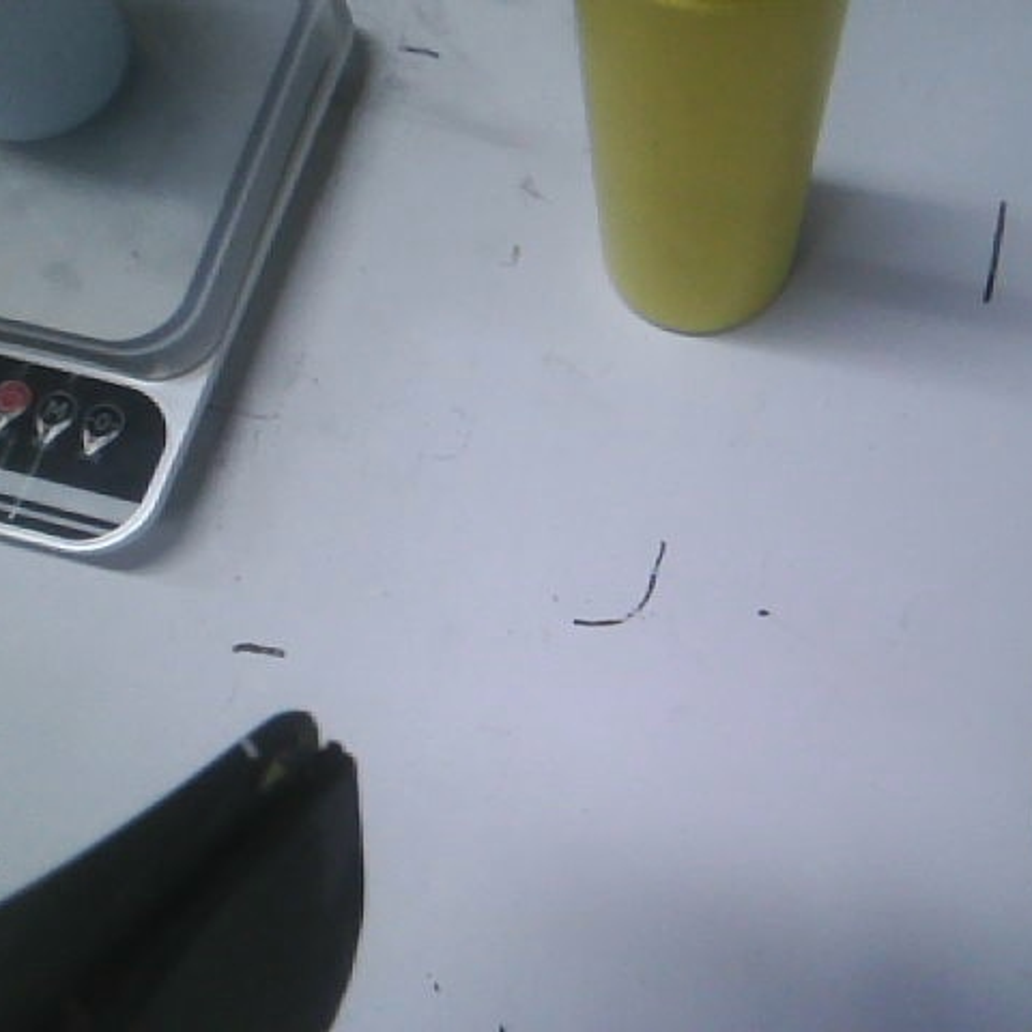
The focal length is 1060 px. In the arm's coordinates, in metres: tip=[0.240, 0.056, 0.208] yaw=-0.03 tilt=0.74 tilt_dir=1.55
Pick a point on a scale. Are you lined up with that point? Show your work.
Scale: at (136, 220)
Where the gripper would land if it went straight down: (707, 860)
Error right in the picture ≈ -0.161 m
Error up in the picture ≈ 0.177 m
Picture right, in the arm's axes = (cos(yaw), sin(yaw)) = (cos(-0.03), sin(-0.03)) = (1.000, -0.030)
Picture up, in the arm's axes = (-sin(yaw), cos(yaw)) = (0.030, 1.000)
Move = error right · picture right + error up · picture up = -0.161 · (1.000, -0.030) + 0.177 · (0.030, 1.000) = (-0.156, 0.182) m
Goal = tip + move = (0.240, 0.056) + (-0.156, 0.182) = (0.084, 0.238) m
Distance to move = √((-0.156)² + 0.182²) = 0.240 m
Lined up (within 0.02 m)? 0.240 ≥ 0.02, so no
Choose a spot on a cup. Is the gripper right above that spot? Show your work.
Cup: at (706, 91)
Where the gripper would land if it went straight down: (707, 860)
Error right in the picture ≈ 0.005 m
Error up in the picture ≈ 0.146 m
Picture right, in the arm's axes = (cos(yaw), sin(yaw)) = (cos(-0.03), sin(-0.03)) = (1.000, -0.030)
Picture up, in the arm's axes = (-sin(yaw), cos(yaw)) = (0.030, 1.000)
Move = error right · picture right + error up · picture up = 0.005 · (1.000, -0.030) + 0.146 · (0.030, 1.000) = (0.009, 0.146) m
Goal = tip + move = (0.240, 0.056) + (0.009, 0.146) = (0.249, 0.202) m
Distance to move = √(0.009² + 0.146²) = 0.146 m
Lined up (within 0.02 m)? 0.146 ≥ 0.02, so no
